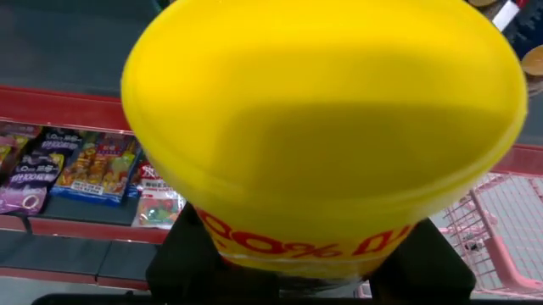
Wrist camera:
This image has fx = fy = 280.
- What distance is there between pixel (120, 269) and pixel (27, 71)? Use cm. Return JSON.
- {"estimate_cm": 84.1}
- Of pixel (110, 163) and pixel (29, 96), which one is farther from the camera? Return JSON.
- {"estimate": "pixel (110, 163)"}
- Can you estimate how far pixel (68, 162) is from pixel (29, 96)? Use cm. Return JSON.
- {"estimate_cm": 46.1}
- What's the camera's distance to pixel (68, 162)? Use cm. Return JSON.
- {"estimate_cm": 67.7}
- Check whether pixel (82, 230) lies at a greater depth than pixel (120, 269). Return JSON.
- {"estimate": false}
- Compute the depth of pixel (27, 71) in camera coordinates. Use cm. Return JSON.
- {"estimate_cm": 30.4}
